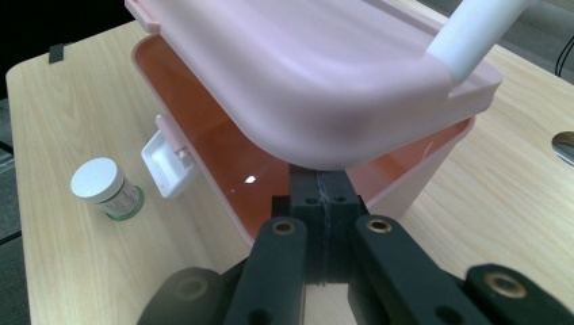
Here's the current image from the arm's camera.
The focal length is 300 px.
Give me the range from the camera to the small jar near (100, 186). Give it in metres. 0.250 metres
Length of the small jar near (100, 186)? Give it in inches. 2.6 inches
